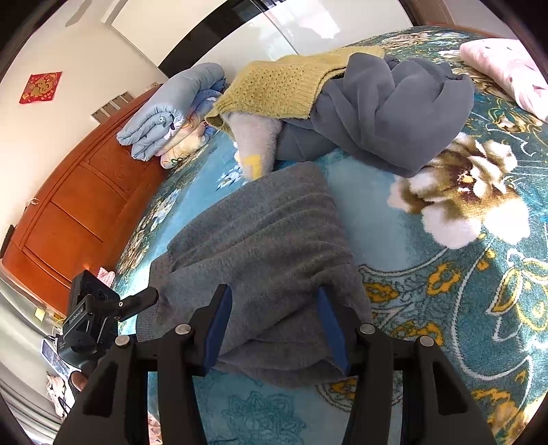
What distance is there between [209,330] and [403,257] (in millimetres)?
142

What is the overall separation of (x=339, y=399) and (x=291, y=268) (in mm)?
106

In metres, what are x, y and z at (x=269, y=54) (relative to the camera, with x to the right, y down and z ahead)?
(-0.031, -1.460, 1.226)

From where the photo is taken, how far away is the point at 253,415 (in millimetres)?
130

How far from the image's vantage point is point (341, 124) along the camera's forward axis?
223 mm

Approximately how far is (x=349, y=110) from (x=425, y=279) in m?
0.199

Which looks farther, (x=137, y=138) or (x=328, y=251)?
(x=137, y=138)

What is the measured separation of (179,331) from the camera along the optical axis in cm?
7.4

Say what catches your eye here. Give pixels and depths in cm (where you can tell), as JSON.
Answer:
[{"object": "yellow-green knit", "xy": [277, 89], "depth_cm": 24.9}, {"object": "folded quilt", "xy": [168, 113], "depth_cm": 77.3}, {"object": "floral blanket", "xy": [445, 291], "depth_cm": 10.3}, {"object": "blue-grey garment", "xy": [393, 106], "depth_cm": 16.6}, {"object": "wooden headboard", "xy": [79, 198]}]

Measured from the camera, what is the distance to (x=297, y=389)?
0.129 m

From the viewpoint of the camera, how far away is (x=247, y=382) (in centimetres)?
15.6

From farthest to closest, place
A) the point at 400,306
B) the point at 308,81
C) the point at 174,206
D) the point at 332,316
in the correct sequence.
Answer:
1. the point at 174,206
2. the point at 308,81
3. the point at 400,306
4. the point at 332,316

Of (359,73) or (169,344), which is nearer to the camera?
(169,344)

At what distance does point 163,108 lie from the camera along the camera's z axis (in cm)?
73.7

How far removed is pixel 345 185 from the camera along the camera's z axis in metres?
0.221

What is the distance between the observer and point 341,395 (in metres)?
0.109

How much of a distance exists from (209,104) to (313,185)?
114.5 cm

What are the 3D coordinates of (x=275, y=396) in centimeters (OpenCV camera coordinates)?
(0.2, 13.1, 13.4)
